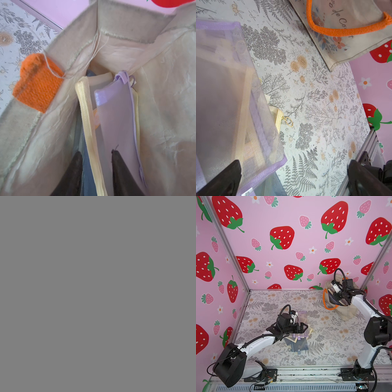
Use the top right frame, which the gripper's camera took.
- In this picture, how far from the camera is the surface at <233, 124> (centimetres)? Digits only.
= 17.9
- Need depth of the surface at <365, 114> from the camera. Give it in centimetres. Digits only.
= 54.9
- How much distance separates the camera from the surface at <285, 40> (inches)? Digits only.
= 11.9
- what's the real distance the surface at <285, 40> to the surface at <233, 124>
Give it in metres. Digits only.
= 0.236
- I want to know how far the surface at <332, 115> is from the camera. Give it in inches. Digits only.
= 14.4
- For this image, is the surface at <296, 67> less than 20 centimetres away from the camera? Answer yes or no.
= No
